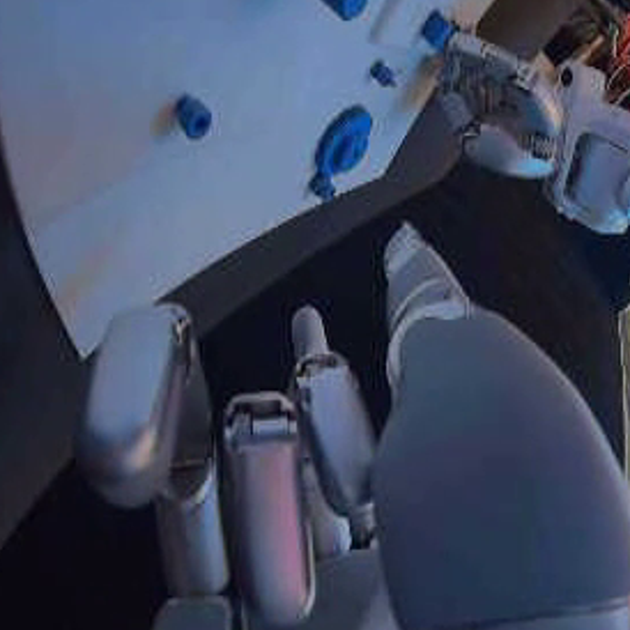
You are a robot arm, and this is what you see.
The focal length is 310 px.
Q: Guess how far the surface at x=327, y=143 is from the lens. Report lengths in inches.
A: 9.9 inches.
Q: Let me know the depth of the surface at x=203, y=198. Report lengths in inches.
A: 7.8 inches.
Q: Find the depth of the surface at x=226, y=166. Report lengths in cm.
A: 19.5 centimeters.
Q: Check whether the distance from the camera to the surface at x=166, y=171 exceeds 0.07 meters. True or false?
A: True.
